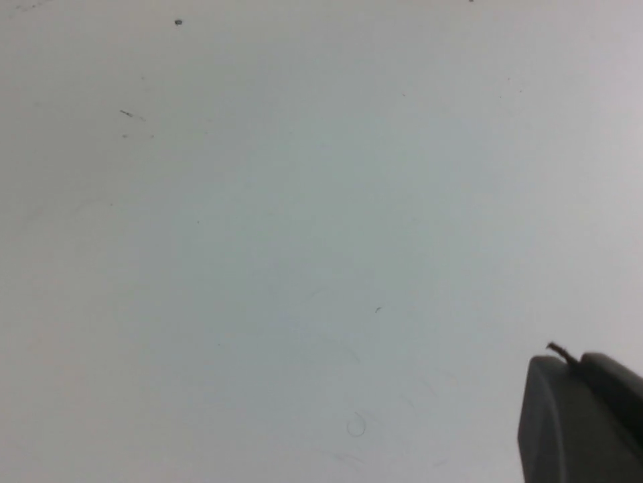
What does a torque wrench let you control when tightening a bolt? How much torque is applied.
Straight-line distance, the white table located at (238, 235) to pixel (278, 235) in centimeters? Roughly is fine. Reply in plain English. Around 2 centimetres, point to point.
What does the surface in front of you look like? It is a plain, pale, smooth surface with a few small dark marks and scuffs.
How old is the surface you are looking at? I can't tell from the photo.
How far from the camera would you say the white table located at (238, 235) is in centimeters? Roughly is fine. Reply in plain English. It's about 34 centimetres away.
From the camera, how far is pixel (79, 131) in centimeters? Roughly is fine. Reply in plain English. The camera is 34 centimetres from pixel (79, 131).
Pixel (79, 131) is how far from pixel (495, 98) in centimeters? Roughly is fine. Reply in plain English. Just about 25 centimetres.
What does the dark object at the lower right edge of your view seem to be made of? Possibly black plastic or rubber.
